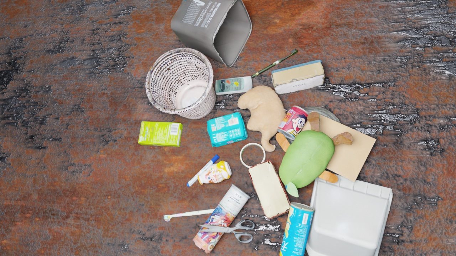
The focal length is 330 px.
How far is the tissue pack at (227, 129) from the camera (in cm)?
111.8
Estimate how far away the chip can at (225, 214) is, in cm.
102.6
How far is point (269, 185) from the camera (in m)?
0.972
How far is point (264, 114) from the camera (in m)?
1.047
